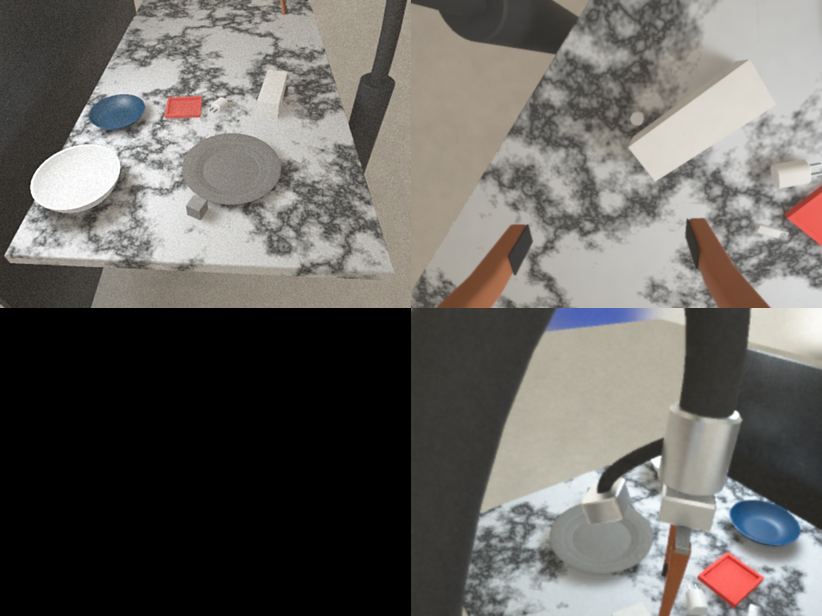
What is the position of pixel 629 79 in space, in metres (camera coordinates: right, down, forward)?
(0.018, -0.092, 0.306)

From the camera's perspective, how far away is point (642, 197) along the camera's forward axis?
0.355 m

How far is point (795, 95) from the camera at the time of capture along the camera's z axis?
0.276 meters

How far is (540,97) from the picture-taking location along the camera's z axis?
0.335 metres

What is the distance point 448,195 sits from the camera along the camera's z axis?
4.252ft

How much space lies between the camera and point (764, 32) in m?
0.264

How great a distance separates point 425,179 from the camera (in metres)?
1.289

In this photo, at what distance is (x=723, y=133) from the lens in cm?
25.8

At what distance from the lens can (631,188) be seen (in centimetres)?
35.4

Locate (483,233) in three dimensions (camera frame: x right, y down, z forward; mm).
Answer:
(-236, 142, 434)

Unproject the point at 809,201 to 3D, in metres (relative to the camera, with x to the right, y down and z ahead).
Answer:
(0.258, 0.064, 0.300)

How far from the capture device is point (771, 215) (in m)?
0.327
